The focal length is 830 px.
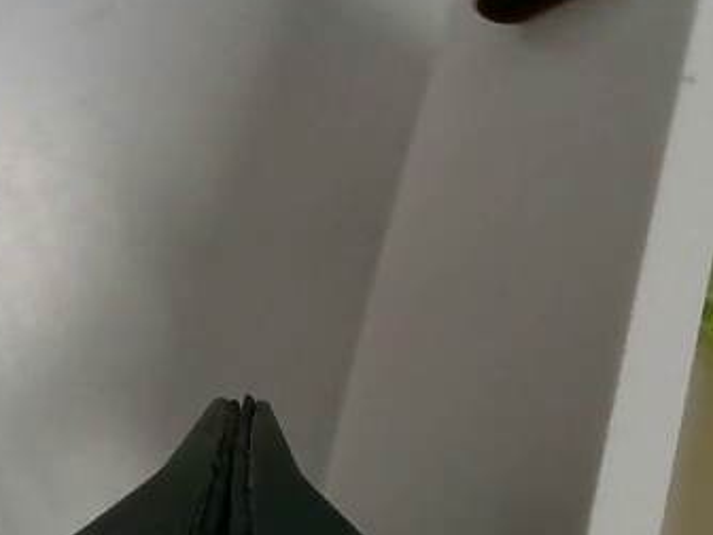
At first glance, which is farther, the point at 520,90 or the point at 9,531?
the point at 9,531

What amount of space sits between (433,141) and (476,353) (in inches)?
2.20

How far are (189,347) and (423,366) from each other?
0.174 meters

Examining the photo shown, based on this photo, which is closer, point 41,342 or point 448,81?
point 448,81

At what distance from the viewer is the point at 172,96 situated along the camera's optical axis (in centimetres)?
32.2

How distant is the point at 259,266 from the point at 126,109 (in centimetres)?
8.0

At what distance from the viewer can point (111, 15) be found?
0.312m

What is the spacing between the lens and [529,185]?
0.153 meters

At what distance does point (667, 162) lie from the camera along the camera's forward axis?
12.8cm

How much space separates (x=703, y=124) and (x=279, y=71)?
23.9cm

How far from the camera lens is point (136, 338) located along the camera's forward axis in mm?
307

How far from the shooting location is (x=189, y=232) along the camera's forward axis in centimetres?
32.2

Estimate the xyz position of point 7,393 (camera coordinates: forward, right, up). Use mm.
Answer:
(282, -124, -44)

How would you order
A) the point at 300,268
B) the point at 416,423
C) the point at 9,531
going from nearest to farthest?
the point at 416,423
the point at 9,531
the point at 300,268

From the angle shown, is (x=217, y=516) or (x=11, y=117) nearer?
(x=217, y=516)

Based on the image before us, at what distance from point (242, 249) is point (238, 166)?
0.033 meters

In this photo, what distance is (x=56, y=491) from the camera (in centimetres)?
28.8

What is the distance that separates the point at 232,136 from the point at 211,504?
10.06 inches

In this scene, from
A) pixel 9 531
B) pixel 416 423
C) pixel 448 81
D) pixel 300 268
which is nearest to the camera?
pixel 416 423

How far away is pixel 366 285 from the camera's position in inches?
14.22

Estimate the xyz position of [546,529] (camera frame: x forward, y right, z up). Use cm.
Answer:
(12.2, 2.8, -3.8)

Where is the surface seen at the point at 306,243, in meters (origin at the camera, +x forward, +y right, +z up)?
(0.347, -0.021, 0.010)

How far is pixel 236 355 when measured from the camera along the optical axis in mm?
328
